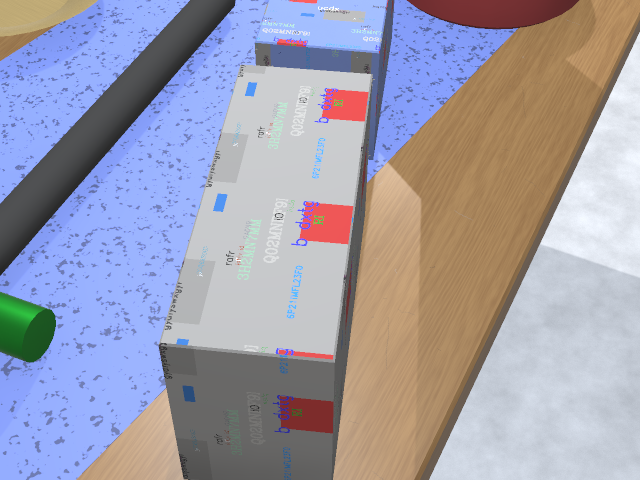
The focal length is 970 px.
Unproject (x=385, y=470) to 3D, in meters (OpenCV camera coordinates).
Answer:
(0.029, 0.101, 0.426)

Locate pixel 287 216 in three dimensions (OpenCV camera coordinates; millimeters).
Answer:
(-13, -10, 398)

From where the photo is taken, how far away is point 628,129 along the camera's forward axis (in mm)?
1537

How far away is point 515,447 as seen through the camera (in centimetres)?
113.4

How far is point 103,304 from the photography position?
0.490 m

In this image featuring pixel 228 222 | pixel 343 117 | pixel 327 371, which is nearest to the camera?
pixel 327 371

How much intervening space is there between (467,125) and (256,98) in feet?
0.601

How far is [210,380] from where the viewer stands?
36.5cm

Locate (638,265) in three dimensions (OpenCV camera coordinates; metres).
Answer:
(0.440, 0.035, 1.335)

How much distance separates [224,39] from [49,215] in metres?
0.197

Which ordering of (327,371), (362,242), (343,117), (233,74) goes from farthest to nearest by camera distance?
(233,74) → (362,242) → (343,117) → (327,371)

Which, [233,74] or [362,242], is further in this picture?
[233,74]

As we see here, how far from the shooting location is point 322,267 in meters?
0.378

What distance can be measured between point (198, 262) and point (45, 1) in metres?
0.372

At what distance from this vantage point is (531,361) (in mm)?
1221

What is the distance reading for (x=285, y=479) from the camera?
411 mm

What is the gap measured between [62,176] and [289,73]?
0.479 ft

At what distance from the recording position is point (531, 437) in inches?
45.04

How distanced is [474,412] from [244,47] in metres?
0.665

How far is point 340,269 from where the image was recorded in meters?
0.378

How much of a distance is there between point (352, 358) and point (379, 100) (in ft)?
0.564

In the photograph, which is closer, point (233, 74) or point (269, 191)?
point (269, 191)

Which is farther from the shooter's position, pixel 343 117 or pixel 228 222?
pixel 343 117
